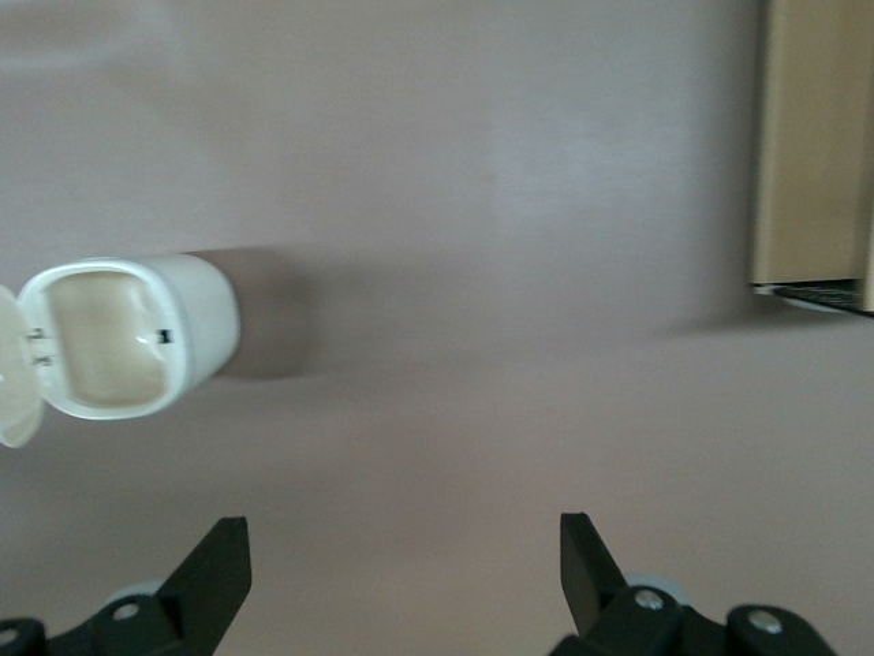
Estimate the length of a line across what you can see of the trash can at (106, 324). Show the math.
Real size ~ 13.2 cm
Opposite edges: (90, 258), (129, 417)
Size in pixels = sqrt((129 - 90)**2 + (417 - 258)**2) = 164 px
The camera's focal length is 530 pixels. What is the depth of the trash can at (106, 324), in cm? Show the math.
Depth = focal length * real size / size in pixels = 530 * 13.2 / 164 = 42.7 cm
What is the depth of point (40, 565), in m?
0.617
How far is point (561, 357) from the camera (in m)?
0.546
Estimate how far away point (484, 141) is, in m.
0.499
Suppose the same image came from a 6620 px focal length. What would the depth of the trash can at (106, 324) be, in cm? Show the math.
Depth = focal length * real size / size in pixels = 6620 * 13.2 / 164 = 532.8 cm
